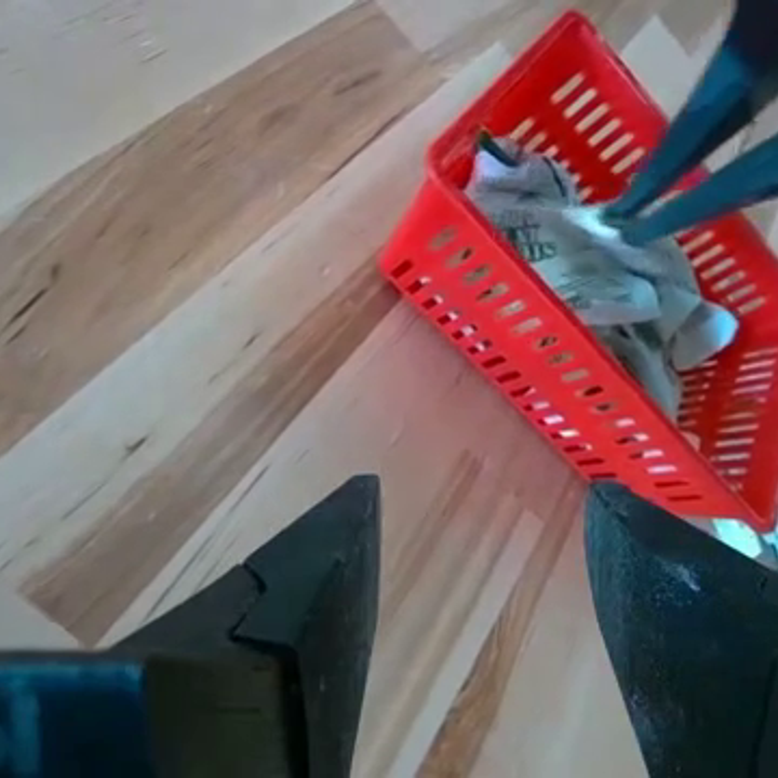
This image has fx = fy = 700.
approach-axis distance from fingertips to the small red plastic basket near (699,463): 3.5 inches.
lateral correction for the small red plastic basket: 2.7 inches right.
